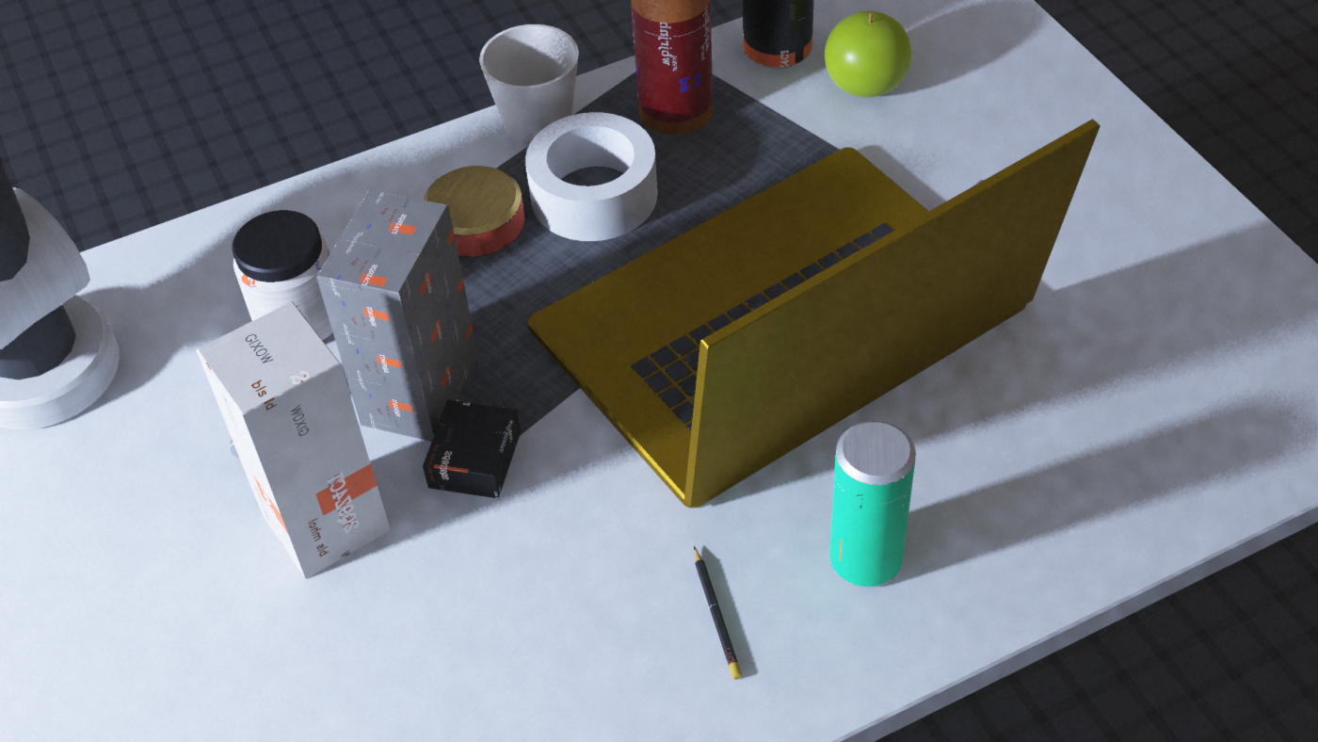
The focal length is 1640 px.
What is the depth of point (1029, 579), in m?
1.18
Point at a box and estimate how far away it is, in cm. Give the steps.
Location: (472, 448)
Edges: (465, 492), (478, 404)
Span in the image = √((478 - 465)² + (492 - 404)²) = 89 px
Real span ≈ 7.1 cm
Distance from the camera = focal length · real span / span in the image = 1640 · 7.1 / 89 = 130.8 cm
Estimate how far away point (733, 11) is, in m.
2.67
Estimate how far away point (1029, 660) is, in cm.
116.2
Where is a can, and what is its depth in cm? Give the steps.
Location: (871, 503)
Edges: (833, 501), (909, 507)
Span in the image = √((909 - 833)² + (507 - 501)²) = 76 px
Real span ≈ 5.1 cm
Distance from the camera = focal length · real span / span in the image = 1640 · 5.1 / 76 = 110.1 cm
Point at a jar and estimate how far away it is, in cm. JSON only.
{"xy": [281, 266], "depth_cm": 128.1}
